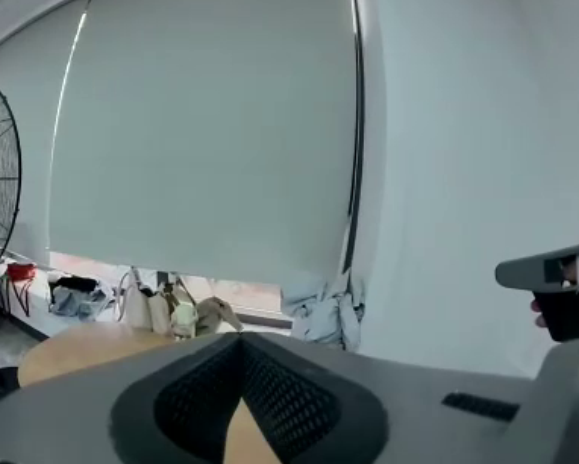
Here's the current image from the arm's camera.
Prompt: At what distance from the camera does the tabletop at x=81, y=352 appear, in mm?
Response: 544 mm.

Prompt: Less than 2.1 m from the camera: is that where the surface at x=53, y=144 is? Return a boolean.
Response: True

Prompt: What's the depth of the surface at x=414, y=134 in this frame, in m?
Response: 0.780 m.

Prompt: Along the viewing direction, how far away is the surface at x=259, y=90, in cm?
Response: 95.7 cm.

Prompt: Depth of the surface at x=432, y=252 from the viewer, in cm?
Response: 82.9 cm.

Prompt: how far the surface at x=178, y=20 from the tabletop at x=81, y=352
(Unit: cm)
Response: 164.4 cm.

